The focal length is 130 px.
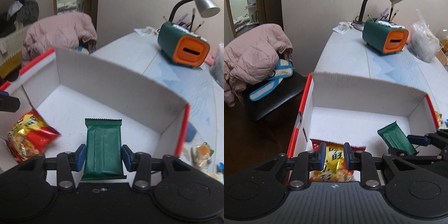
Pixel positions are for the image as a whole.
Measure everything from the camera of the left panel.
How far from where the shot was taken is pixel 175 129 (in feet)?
0.596

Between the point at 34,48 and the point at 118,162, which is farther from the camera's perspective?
the point at 34,48

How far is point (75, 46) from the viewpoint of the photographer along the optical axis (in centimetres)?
72.9

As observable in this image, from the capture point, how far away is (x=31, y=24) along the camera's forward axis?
111.9cm

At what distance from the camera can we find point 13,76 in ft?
4.082

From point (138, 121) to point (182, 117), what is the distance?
4.23 inches

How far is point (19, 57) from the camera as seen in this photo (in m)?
1.201

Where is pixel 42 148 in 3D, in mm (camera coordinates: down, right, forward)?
(57, -111, 178)

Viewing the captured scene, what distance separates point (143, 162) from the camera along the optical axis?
8.2 centimetres

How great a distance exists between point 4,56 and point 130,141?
161.9 centimetres

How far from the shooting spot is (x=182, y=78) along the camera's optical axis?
400mm

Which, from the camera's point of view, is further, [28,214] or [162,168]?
[162,168]

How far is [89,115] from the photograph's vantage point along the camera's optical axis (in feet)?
0.867

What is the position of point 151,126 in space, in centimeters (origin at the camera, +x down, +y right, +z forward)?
(2.9, 8.3, 25.5)

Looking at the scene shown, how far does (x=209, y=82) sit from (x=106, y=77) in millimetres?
486

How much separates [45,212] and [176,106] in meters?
0.211
